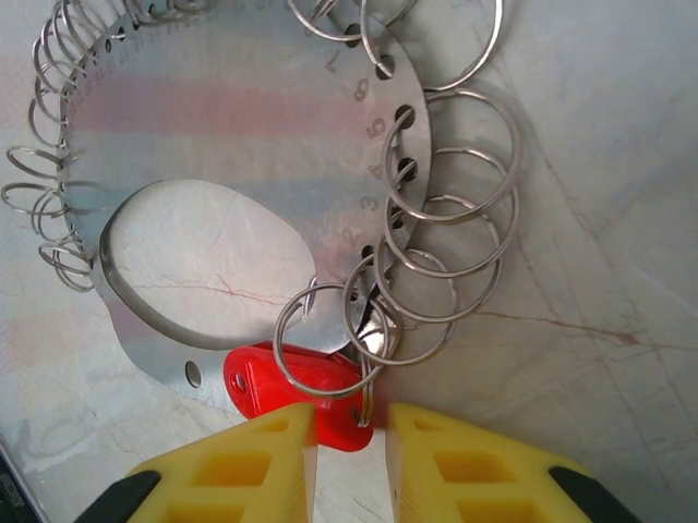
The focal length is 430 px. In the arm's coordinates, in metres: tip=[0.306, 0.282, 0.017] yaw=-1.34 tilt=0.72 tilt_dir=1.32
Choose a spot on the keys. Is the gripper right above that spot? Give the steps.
Keys: at (289, 381)
Spot straight below the gripper: (350, 424)
Error right in the image: about -0.015 m
Error up in the image: about 0.007 m
Image right, in the arm's axes = (cos(yaw), sin(yaw)) = (cos(-1.34), sin(-1.34)) = (0.229, -0.973)
Image up, in the arm's axes = (-sin(yaw), cos(yaw)) = (0.973, 0.229)
Move = error right * image right + error up * image up = -0.015 * (0.229, -0.973) + 0.007 * (0.973, 0.229) = (0.003, 0.016) m
New position = tip + move = (0.306, 0.282) + (0.003, 0.016) = (0.309, 0.298) m
Length of the move = sqrt(0.003^2 + 0.016^2) = 0.016 m
Lined up (within 0.02 m)? 0.016 < 0.02, so yes
